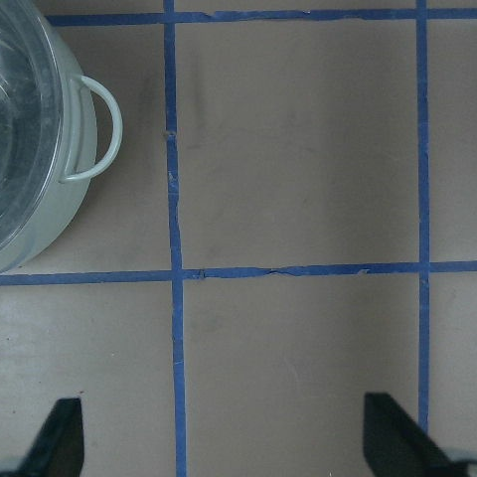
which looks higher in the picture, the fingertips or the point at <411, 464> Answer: The fingertips.
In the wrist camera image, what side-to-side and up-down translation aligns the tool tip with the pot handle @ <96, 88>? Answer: Left: 71 millimetres / up: 139 millimetres.
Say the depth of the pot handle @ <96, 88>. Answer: Roughly 305 millimetres.
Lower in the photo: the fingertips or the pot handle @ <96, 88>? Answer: The fingertips.
